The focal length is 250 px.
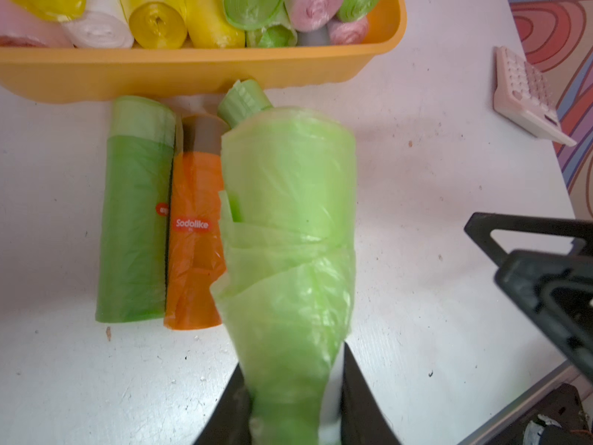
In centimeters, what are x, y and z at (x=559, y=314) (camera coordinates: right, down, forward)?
(9.4, 3.1, 9.2)

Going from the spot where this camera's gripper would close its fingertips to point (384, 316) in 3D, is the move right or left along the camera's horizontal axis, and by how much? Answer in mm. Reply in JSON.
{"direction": "right", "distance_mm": 95}

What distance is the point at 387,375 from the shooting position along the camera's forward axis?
0.260 m

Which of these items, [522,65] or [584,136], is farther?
[584,136]

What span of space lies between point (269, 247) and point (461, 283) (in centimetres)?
32.9

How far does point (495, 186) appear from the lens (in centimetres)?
36.2

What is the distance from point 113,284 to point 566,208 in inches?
24.28

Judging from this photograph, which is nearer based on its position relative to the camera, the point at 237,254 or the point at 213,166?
the point at 237,254

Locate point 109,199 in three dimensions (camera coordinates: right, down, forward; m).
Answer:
(-0.130, -0.015, 0.168)

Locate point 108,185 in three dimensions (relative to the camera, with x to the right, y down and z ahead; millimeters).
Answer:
(-133, -24, 171)

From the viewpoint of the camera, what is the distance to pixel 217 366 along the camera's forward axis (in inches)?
8.05

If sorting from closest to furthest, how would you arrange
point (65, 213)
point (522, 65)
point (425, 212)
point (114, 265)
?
point (114, 265), point (65, 213), point (425, 212), point (522, 65)

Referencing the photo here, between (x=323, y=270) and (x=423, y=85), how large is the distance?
364 millimetres

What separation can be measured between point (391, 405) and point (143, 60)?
1.131ft

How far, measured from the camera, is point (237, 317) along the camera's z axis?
0.071 m

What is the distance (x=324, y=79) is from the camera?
0.254 m

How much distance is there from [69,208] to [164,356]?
128mm

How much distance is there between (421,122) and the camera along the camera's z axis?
32.7 cm

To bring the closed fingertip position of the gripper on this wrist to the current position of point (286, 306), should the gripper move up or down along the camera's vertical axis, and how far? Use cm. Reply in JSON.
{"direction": "up", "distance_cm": 2.8}

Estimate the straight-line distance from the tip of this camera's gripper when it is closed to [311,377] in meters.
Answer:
0.031

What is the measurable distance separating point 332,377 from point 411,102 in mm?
347

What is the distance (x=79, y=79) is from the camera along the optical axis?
0.154 m

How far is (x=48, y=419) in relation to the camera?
16.3 centimetres

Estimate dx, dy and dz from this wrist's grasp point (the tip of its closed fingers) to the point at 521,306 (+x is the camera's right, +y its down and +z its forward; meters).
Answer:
(0.089, -0.019, 0.002)

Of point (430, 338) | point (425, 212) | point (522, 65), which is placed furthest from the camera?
point (522, 65)

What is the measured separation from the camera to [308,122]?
0.075 meters

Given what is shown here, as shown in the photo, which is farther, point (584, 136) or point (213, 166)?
point (584, 136)
